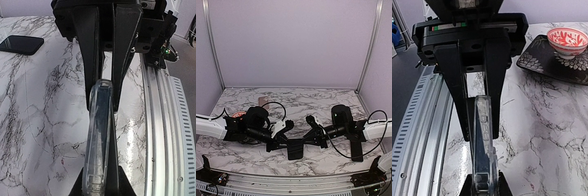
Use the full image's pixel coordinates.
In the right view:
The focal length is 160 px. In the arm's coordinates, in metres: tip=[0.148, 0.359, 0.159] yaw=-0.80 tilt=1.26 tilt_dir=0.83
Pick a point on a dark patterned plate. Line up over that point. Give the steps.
Dark patterned plate: pixel (557, 64)
Where the gripper would land: (484, 181)
Gap right in the image ≈ 0.169 m
Gap up in the image ≈ 0.299 m
Image right, in the arm's axes = (cos(yaw), sin(yaw)) = (cos(-0.80), sin(-0.80)) = (0.697, -0.717)
Image up, in the arm's axes = (-sin(yaw), cos(yaw)) = (0.717, 0.697)
Move = gap right × image right + gap up × image up = 0.169 × (0.697, -0.717) + 0.299 × (0.717, 0.697) = (0.332, 0.087) m
Target = tip + move = (0.148, 0.359) + (0.332, 0.087) = (0.480, 0.446) m
Distance to move = √(0.332² + 0.087²) = 0.343 m
Lined up already (within 0.02 m)? 0.343 ≥ 0.02, so no
